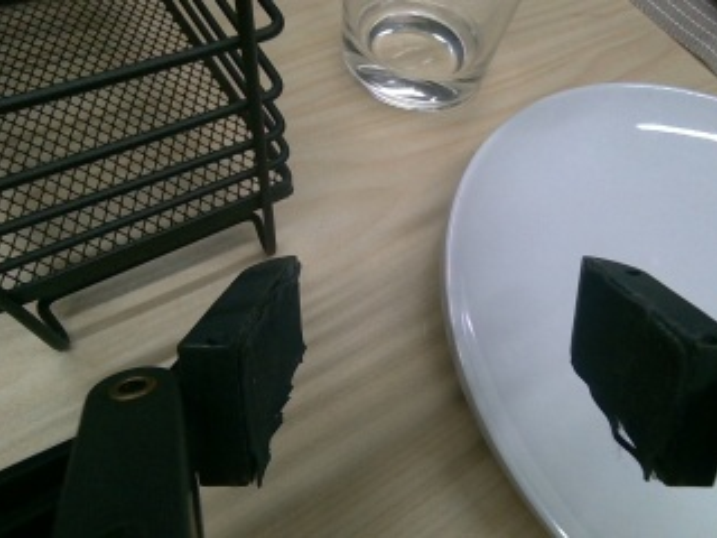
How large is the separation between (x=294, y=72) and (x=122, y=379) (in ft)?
0.556

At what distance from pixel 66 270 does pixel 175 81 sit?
0.370 feet

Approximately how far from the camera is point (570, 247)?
6.58 inches

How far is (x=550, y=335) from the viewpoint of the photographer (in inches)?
5.85

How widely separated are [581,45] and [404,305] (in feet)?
0.589

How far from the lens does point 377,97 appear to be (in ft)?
0.660

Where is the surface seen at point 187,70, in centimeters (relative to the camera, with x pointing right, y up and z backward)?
(-7.1, 8.2, -20.8)

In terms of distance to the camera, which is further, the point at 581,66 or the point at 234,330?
the point at 581,66

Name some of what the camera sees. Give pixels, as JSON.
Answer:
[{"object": "black wire caddy", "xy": [92, 144]}]

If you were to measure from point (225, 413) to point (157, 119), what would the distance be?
0.152 metres

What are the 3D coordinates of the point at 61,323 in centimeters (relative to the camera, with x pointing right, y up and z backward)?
(-8.5, -1.6, -14.6)

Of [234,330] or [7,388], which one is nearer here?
[234,330]

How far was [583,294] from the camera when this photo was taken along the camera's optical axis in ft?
0.297

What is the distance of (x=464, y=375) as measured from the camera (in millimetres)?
125

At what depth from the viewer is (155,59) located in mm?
88

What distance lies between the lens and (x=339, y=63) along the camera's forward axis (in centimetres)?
21.3

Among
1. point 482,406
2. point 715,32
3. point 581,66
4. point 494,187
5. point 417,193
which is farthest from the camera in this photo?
point 715,32

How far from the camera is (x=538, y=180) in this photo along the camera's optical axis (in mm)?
173
